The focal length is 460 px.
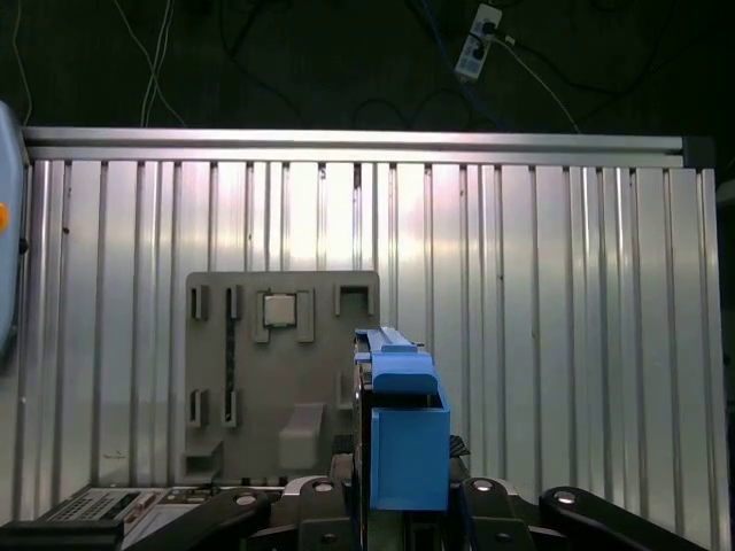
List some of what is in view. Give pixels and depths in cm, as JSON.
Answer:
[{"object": "fixture plate", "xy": [283, 378], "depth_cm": 48.5}, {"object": "disk", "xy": [402, 436], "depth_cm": 11.4}]

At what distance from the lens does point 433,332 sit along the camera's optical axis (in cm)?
50.5

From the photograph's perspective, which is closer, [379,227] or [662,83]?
[379,227]

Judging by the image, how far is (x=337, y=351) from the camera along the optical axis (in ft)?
1.600

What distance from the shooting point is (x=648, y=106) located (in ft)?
4.615

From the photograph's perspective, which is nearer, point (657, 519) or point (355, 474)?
point (355, 474)

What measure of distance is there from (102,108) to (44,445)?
118.2cm

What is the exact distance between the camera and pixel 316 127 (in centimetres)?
134.8

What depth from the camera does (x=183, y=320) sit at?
0.494 m

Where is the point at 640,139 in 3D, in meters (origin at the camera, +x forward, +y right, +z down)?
(0.524, 0.320, -0.164)

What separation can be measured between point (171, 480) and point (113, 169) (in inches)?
13.58

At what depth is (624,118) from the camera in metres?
1.400

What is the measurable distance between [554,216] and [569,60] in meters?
1.146

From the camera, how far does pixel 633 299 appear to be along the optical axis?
0.515 meters

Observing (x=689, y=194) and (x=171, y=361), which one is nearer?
(x=171, y=361)

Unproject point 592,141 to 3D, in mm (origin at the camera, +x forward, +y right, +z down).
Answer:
(521, 262, -160)

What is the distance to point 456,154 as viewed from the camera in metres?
0.517

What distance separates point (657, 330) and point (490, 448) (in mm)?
234
